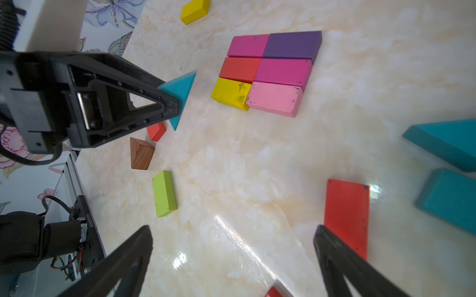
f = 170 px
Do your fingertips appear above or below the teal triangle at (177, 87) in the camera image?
below
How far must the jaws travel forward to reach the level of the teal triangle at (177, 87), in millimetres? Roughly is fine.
86
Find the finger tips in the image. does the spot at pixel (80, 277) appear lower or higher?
lower
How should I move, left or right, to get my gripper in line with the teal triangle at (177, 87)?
left
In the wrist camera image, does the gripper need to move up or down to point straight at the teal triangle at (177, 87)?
up
